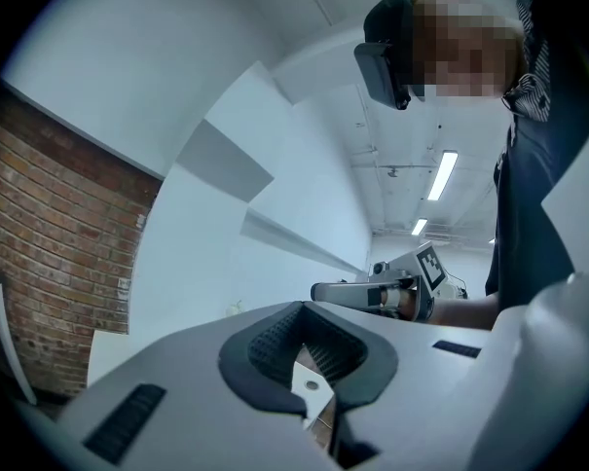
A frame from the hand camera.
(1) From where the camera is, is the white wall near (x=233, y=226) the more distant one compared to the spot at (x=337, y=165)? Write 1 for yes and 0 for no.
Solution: 0
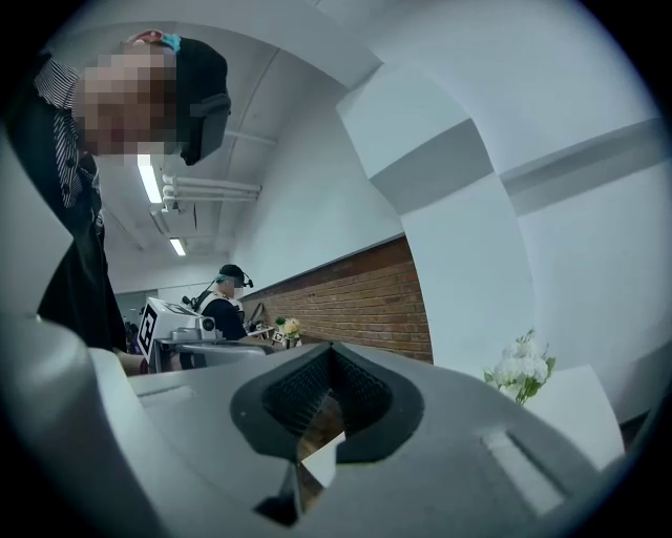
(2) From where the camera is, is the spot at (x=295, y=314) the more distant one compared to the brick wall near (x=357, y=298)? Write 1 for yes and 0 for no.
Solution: 1
